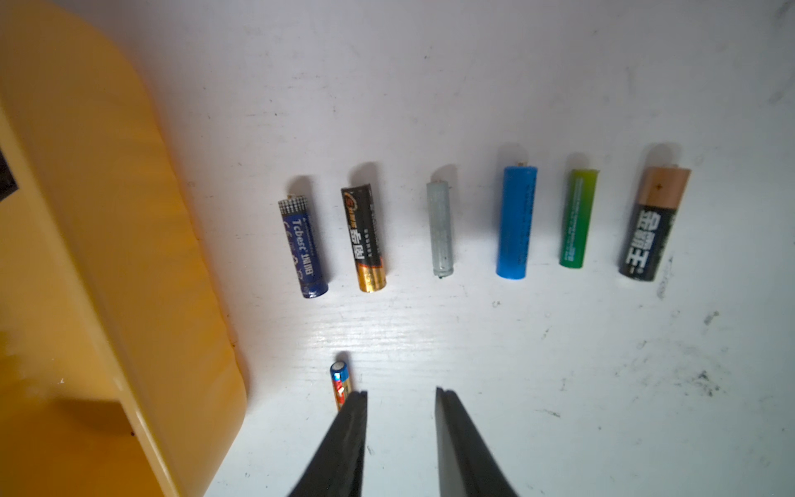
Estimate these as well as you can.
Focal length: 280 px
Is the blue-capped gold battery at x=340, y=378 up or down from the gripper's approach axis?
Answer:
down
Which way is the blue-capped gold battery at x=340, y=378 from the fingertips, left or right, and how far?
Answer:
left 3.2 centimetres
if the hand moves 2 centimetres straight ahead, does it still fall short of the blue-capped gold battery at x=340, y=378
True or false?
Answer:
true
